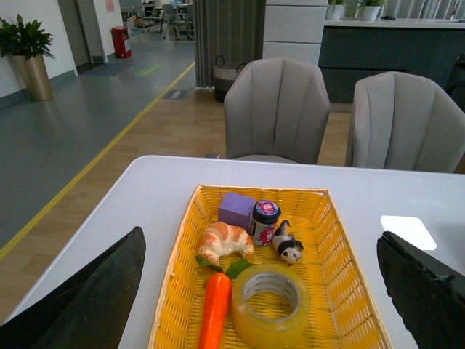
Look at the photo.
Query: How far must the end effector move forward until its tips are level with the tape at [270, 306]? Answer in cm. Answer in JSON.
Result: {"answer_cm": 21.0}
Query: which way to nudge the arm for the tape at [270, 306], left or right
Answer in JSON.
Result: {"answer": "right"}
